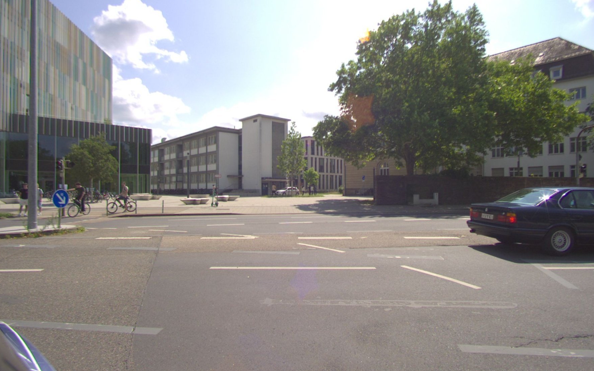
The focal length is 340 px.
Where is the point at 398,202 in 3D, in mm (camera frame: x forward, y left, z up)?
(26778, -8050, -1341)

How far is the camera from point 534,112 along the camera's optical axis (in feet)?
74.8

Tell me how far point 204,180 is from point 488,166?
153 feet

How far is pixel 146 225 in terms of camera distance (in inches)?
547

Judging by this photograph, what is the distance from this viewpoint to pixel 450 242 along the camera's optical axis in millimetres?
8546

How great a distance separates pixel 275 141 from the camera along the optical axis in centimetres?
5691

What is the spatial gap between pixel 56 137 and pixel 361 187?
41.8 meters

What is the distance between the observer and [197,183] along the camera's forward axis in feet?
203

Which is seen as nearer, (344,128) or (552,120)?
(552,120)

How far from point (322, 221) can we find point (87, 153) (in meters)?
24.4

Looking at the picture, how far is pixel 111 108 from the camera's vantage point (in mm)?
69825

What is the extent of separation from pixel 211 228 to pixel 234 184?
47.3 metres

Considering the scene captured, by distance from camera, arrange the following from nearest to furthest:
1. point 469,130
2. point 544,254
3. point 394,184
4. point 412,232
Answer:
1. point 544,254
2. point 412,232
3. point 469,130
4. point 394,184

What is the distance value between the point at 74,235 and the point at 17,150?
41432mm

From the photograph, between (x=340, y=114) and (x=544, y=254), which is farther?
(x=340, y=114)

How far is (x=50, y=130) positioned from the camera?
42.7m

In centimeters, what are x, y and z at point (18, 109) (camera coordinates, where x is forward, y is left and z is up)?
(4168, 3507, 937)

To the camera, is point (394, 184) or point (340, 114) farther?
point (340, 114)

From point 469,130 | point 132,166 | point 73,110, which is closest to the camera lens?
point 469,130

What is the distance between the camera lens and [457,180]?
27.8m

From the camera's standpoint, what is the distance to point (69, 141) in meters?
44.2

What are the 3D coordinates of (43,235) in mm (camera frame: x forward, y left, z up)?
(9764, 7447, -1441)

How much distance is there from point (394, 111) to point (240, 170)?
38.9 meters
